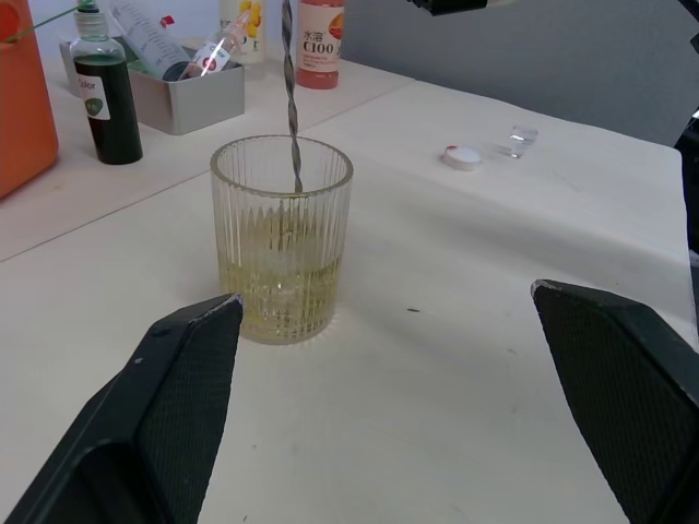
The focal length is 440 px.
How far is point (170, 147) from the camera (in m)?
0.427
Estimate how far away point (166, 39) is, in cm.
48.4
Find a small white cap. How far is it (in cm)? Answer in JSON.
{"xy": [461, 158], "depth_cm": 45.4}
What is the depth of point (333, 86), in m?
0.638
